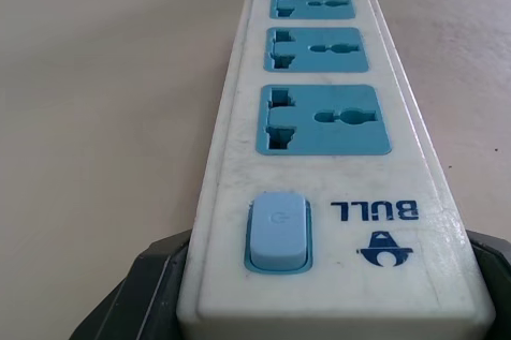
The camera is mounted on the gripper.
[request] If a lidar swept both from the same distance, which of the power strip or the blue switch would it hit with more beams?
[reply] the power strip
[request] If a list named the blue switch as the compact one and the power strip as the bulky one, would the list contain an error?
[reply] no
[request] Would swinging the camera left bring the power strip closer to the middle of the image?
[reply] no
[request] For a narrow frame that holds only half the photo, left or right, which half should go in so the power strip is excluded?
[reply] left
